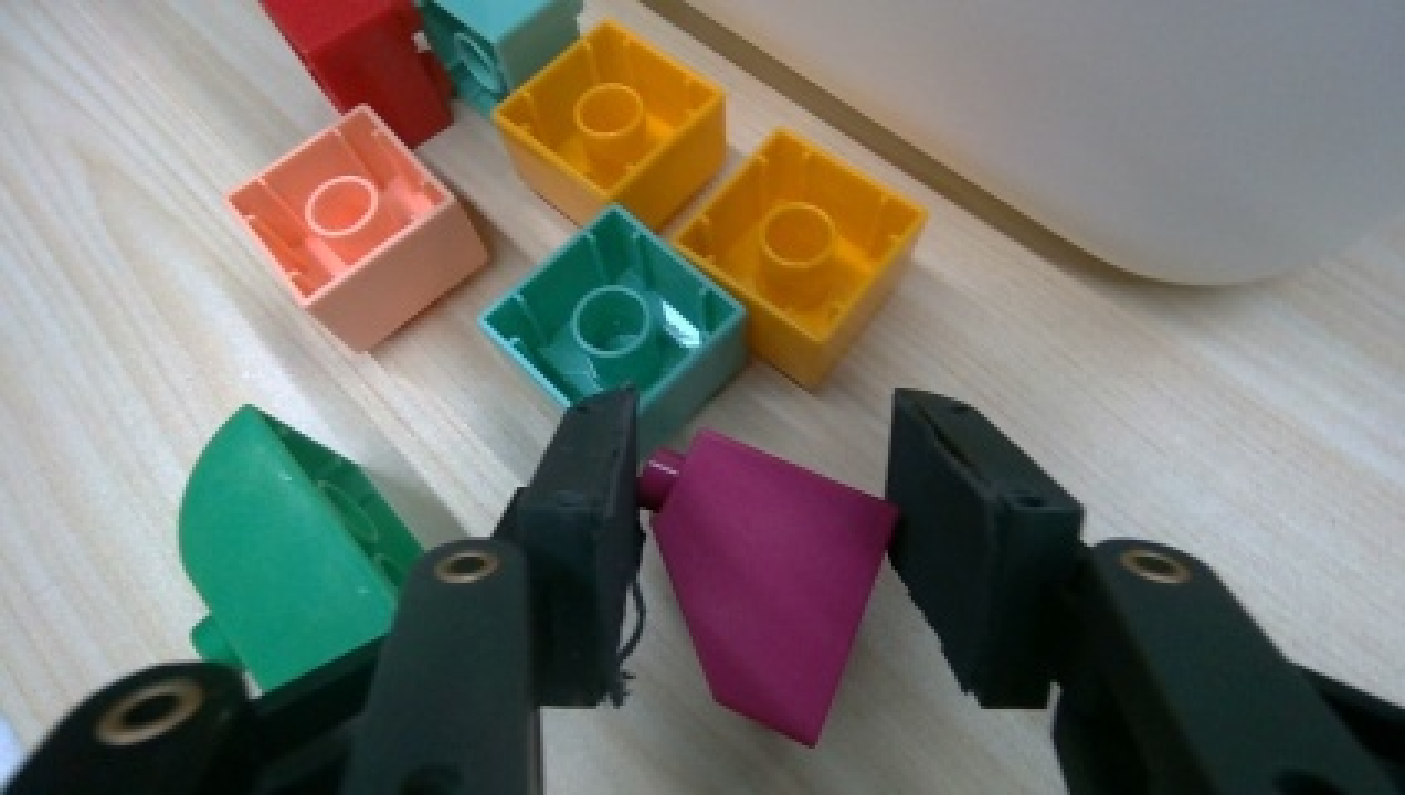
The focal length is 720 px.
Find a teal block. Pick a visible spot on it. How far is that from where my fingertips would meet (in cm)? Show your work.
Where the fingertips would meet: at (758, 439), depth: about 11.2 cm
Teal block: at (618, 319), depth: about 12.6 cm
Ahead = object depth - fingertip depth = 12.6 - 11.2 = 1.4 cm
Right of the fingertips: about -2.3 cm
Down from the fingertips: about -2.0 cm
Distance = sqrt(ahead^2 + right^2 + down^2) = sqrt(1.4^2 + (-2.3)^2 + (-2.0)^2) = 3.4 cm
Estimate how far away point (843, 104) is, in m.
0.16
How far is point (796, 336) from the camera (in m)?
0.12
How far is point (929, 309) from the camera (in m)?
0.14
